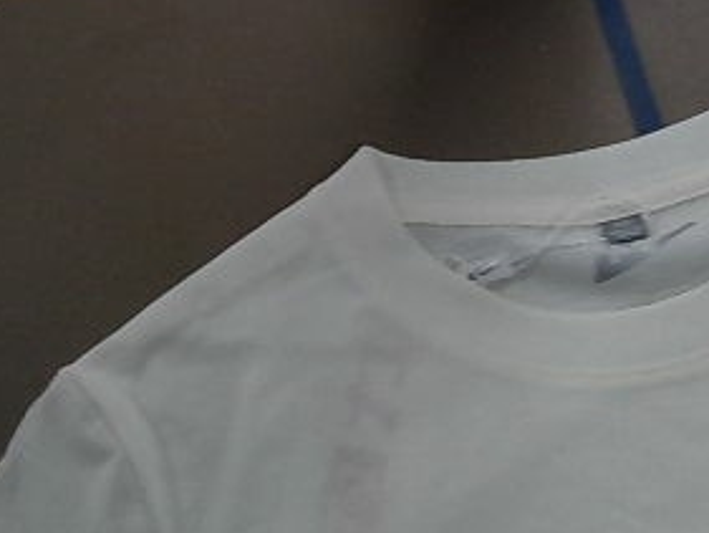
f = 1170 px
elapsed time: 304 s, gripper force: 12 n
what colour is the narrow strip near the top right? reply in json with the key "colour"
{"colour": "blue"}
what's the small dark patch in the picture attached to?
the inside back of the neckline
If I'm looking through this camera, how far away is the collar at [624, 294]? Report lengths in mm.
Around 400 mm.
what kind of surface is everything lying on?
a plain dark brownish surface
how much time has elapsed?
304 s
